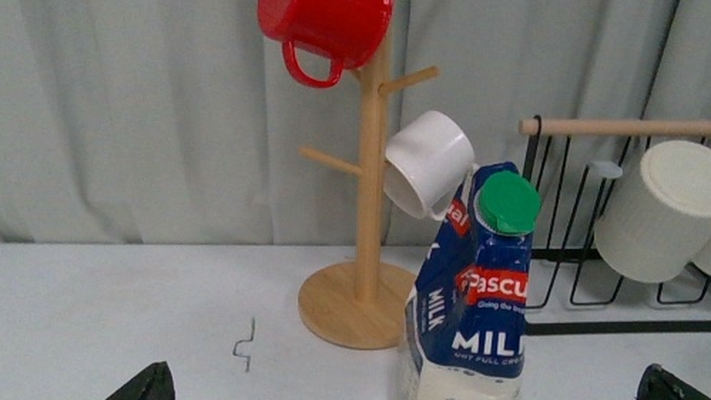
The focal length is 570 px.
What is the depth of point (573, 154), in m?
0.539
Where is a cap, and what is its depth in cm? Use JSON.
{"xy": [509, 204], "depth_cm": 28.2}
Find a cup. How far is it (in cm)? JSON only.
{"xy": [431, 155], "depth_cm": 46.4}
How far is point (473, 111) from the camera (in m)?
0.527
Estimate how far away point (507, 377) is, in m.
0.308
